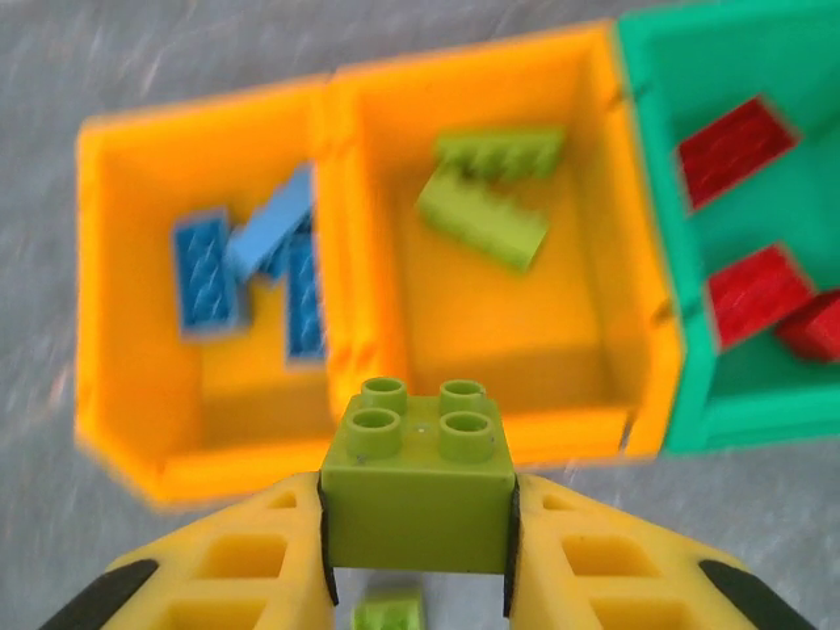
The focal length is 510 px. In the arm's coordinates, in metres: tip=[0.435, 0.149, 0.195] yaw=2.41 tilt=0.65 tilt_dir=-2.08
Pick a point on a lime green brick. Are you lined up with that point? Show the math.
Lime green brick: pixel (418, 492)
Where the gripper would land, going straight down: (427, 503)
Offset right in the picture: about -0.001 m
Offset up in the picture: about 0.004 m
Picture right, in the arm's axes = (cos(yaw), sin(yaw)) = (cos(2.41), sin(2.41)) = (-0.744, 0.668)
Picture up, in the arm's axes = (-sin(yaw), cos(yaw)) = (-0.668, -0.744)
Move = offset right * picture right + offset up * picture up = -0.001 * (-0.744, 0.668) + 0.004 * (-0.668, -0.744) = (-0.002, -0.004) m
Target = tip + move = (0.435, 0.149) + (-0.002, -0.004) = (0.433, 0.145) m
Length of the move = sqrt((-0.002)^2 + (-0.004)^2) = 0.004 m
Lined up (within 0.02 m)? 0.004 < 0.02, so yes
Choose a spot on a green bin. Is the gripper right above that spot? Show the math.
Green bin: pixel (691, 395)
Where the gripper would land, going straight down: (427, 503)
Offset right in the picture: about 0.084 m
Offset up in the picture: about 0.022 m
Picture right, in the arm's axes = (cos(yaw), sin(yaw)) = (cos(2.41), sin(2.41)) = (-0.744, 0.668)
Picture up, in the arm's axes = (-sin(yaw), cos(yaw)) = (-0.668, -0.744)
Move = offset right * picture right + offset up * picture up = 0.084 * (-0.744, 0.668) + 0.022 * (-0.668, -0.744) = (-0.077, 0.040) m
Target = tip + move = (0.435, 0.149) + (-0.077, 0.040) = (0.358, 0.189) m
Length of the move = sqrt((-0.077)^2 + 0.040^2) = 0.087 m
Lined up (within 0.02 m)? 0.087 >= 0.02, so no
